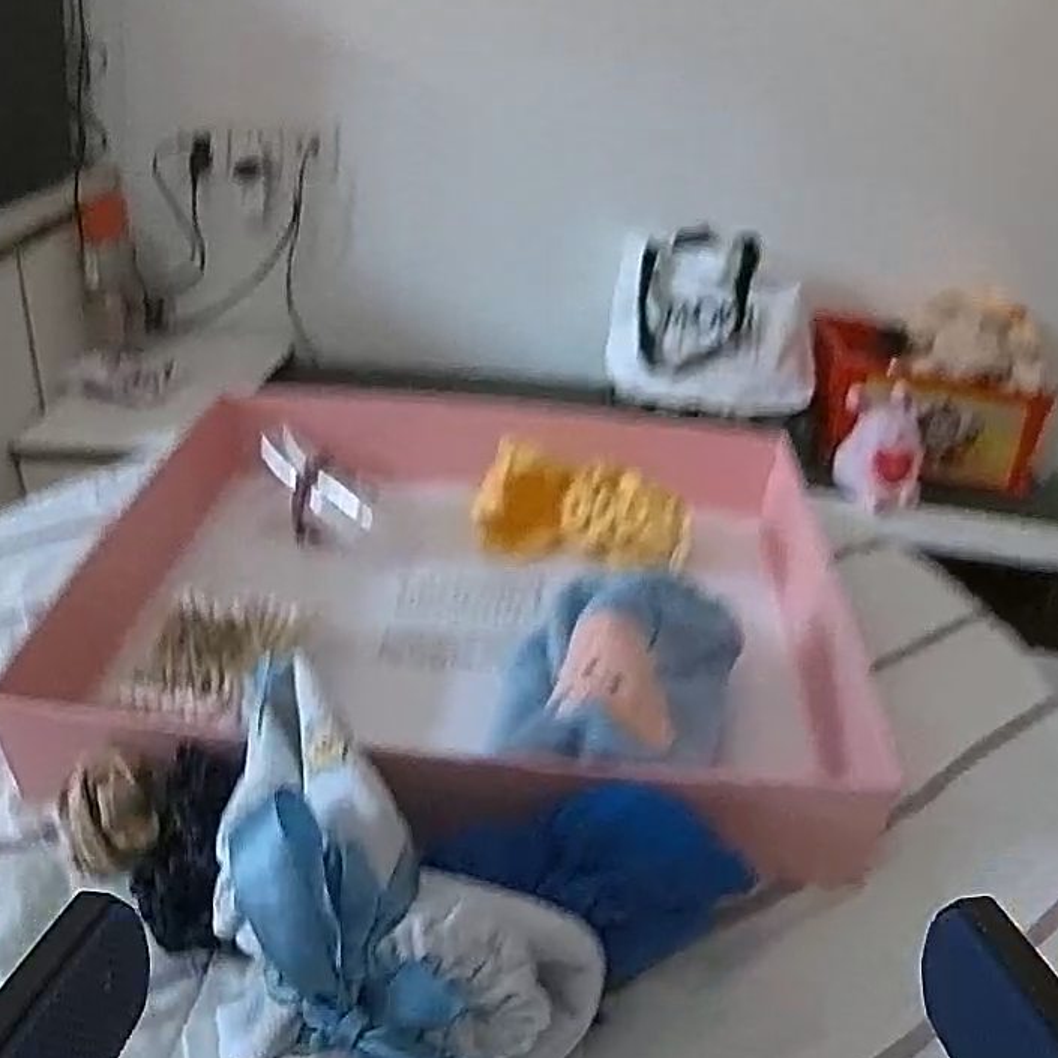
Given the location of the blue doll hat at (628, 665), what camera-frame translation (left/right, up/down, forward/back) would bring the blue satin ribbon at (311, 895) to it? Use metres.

0.072 to the right, 0.043 up, 0.097 forward

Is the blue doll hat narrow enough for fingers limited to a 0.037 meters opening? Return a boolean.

false

